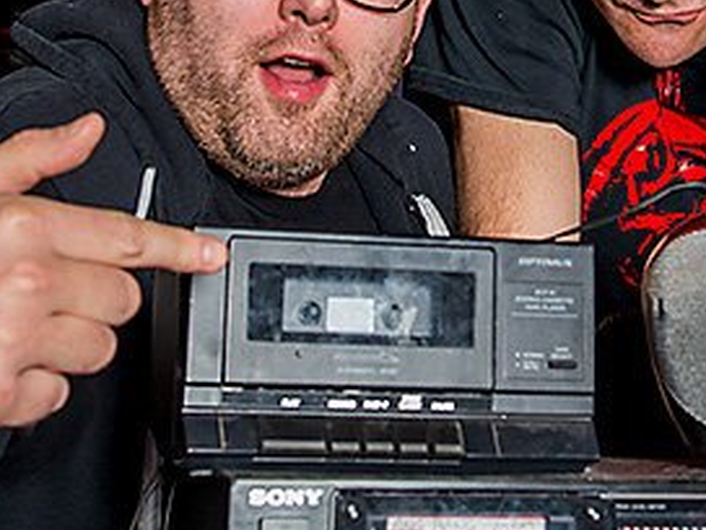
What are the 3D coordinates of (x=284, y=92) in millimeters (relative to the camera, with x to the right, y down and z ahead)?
(-60, -152, 1396)

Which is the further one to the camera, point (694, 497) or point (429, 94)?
point (429, 94)

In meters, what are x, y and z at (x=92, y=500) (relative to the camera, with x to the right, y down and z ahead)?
(-0.19, 0.17, 1.20)

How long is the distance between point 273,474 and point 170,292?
0.17m

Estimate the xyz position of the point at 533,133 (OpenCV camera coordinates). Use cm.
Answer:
(17, -12, 146)

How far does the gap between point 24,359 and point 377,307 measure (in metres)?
0.19

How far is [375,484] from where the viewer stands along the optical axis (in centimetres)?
77

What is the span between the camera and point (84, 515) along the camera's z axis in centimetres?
120

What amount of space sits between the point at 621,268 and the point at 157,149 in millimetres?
455

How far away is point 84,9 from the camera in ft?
4.58

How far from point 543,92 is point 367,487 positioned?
77cm

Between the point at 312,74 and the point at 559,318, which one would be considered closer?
the point at 559,318

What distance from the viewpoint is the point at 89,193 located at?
1.26 m

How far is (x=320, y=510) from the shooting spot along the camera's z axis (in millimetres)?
764

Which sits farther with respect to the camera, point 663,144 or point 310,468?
point 663,144

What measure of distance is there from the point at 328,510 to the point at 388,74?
0.74 m

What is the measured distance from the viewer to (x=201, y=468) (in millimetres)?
817

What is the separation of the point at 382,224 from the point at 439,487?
2.54 feet

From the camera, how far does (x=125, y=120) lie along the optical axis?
1.33m

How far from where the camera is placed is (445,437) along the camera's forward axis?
0.84 m

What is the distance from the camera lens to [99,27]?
139cm
